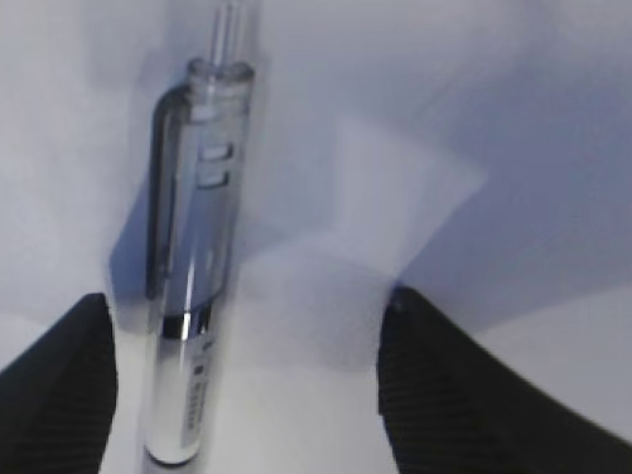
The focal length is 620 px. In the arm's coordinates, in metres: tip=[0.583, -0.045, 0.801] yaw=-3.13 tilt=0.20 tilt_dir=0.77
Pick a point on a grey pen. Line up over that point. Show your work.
Grey pen: at (202, 115)
Spot straight below the gripper: (243, 303)
Error right in the image ≈ -0.007 m
Error up in the image ≈ 0.042 m
Image right, in the arm's axes = (cos(yaw), sin(yaw)) = (cos(-3.13), sin(-3.13)) = (-1.000, -0.012)
Image up, in the arm's axes = (-sin(yaw), cos(yaw)) = (0.012, -1.000)
Move = error right * image right + error up * image up = -0.007 * (-1.000, -0.012) + 0.042 * (0.012, -1.000) = (0.008, -0.042) m
Target = tip + move = (0.583, -0.045) + (0.008, -0.042) = (0.591, -0.087) m
Distance to move = sqrt(0.008^2 + (-0.042)^2) = 0.043 m
Lined up to begin with (within 0.02 m)? 0.043 >= 0.02, so no
